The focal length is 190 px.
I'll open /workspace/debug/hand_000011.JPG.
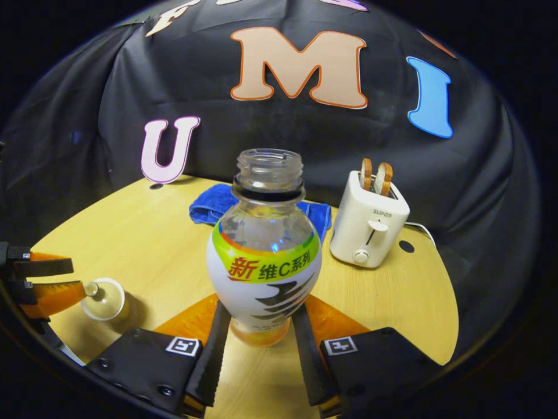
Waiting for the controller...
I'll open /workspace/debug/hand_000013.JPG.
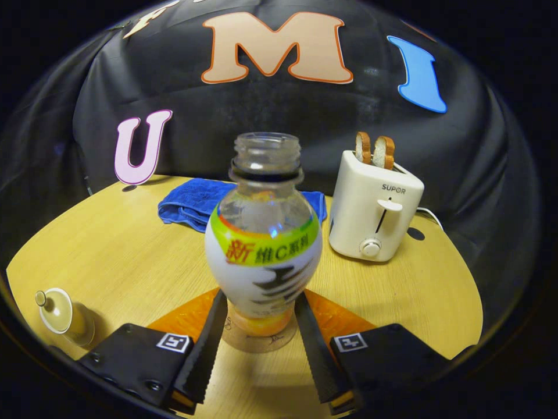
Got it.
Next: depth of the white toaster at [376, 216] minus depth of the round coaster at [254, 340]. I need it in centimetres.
~9.8 cm
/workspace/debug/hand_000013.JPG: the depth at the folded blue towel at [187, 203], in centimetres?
~34.2 cm
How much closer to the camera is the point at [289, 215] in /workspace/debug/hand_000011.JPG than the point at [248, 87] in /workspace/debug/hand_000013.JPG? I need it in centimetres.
29.3 cm
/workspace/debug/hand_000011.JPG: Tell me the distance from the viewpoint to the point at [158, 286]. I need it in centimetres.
~25.0 cm
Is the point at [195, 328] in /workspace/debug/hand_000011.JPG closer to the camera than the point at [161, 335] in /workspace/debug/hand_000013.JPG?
Nope
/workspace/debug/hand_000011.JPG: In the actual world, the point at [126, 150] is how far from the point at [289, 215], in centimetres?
~98.2 cm
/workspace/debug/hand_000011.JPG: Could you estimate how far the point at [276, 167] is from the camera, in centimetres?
~7.4 cm
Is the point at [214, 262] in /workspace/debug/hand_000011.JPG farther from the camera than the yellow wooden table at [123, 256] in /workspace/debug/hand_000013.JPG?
Nope
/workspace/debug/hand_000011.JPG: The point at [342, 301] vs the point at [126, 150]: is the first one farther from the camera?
Nope
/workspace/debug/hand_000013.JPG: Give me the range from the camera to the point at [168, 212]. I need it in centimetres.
~35.1 cm
